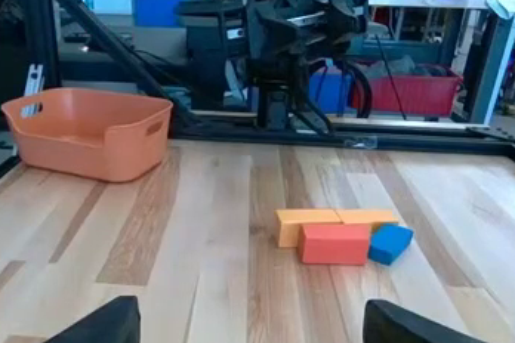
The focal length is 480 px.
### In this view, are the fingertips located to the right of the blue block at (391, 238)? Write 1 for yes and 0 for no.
0

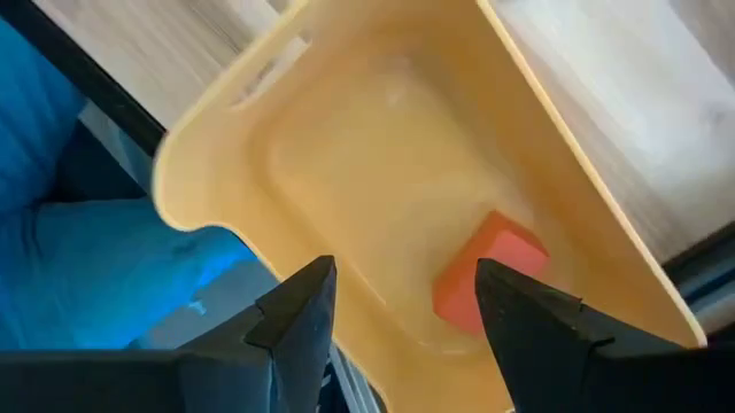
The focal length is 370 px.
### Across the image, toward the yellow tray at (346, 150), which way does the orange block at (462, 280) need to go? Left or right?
left

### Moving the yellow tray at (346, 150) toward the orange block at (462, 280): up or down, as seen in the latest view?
down

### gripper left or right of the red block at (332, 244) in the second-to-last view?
left

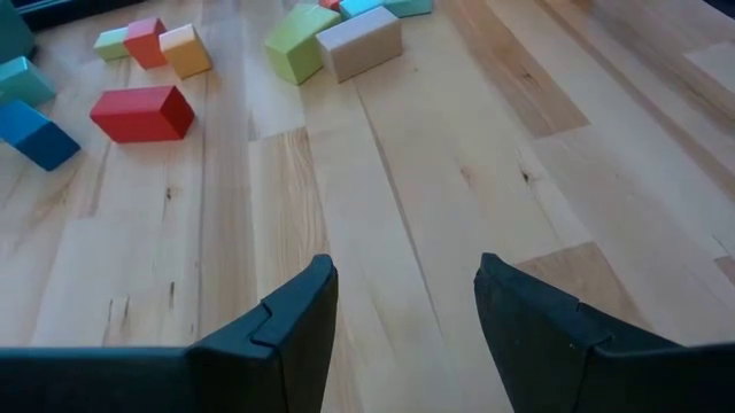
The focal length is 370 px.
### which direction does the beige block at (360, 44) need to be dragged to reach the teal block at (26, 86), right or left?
left

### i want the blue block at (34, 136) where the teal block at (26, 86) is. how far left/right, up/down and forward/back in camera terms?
6.3 centimeters left, 5.7 centimeters up, 6.1 centimeters forward

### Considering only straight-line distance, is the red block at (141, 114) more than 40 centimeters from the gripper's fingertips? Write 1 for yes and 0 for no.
0

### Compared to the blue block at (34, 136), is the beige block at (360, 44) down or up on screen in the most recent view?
up

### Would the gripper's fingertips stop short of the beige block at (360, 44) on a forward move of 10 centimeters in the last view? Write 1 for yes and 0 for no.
1

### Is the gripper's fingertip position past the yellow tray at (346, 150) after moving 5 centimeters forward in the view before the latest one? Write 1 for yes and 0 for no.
0

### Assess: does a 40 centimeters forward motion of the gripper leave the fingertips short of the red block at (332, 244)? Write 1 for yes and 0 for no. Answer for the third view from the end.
0

